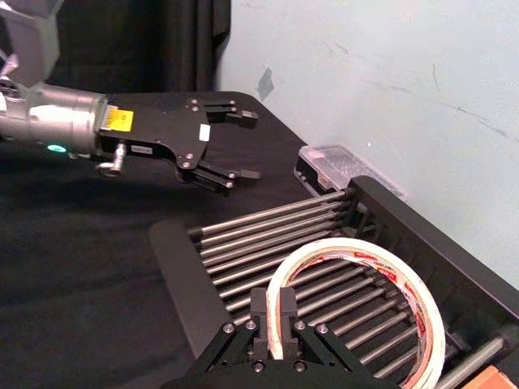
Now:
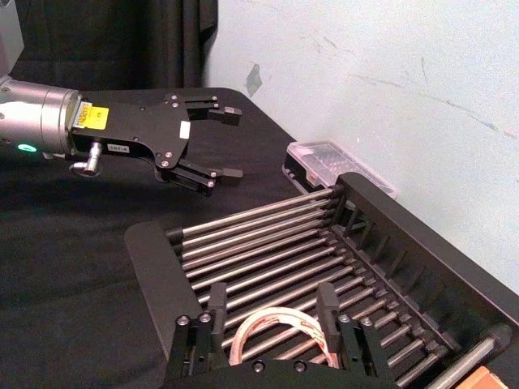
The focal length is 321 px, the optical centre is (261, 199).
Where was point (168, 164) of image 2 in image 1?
[189, 165]
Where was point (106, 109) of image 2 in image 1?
[131, 113]
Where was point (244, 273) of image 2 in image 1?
[261, 271]
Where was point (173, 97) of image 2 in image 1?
[194, 101]
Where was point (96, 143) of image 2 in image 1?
[121, 145]
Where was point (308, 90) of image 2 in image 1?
[320, 95]
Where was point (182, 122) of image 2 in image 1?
[202, 125]
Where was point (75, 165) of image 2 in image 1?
[101, 165]
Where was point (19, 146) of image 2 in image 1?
[49, 146]
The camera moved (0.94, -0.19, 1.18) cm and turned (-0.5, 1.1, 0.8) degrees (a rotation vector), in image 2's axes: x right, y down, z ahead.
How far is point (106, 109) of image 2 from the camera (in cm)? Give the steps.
Same point in image 1: (131, 113)
Lens distortion: small
Corrected for the turn = (131, 113) rotated by (0.5, -1.1, -0.8) degrees = (122, 111)
Disparity in x = 122 - 106 = 16 px
Pixels from centre = 122 - 261 = -139 px
Depth = (focal length * move right - pixels from centre * move ahead) / disparity = (321 * 0.94 - (-139) * 1.18) / 16 = (301.74 - (-164.02)) / 16 = 465.76 / 16 = 29.1 cm
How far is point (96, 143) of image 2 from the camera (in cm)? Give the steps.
Same point in image 1: (121, 145)
Lens distortion: small
Corrected for the turn = (121, 145) rotated by (0.5, -1.1, -0.8) degrees = (113, 144)
Disparity in x = 113 - 96 = 17 px
Pixels from centre = 113 - 261 = -148 px
Depth = (focal length * move right - pixels from centre * move ahead) / disparity = (321 * 0.94 - (-148) * 1.18) / 17 = (301.74 - (-174.64)) / 17 = 476.38 / 17 = 28.0 cm
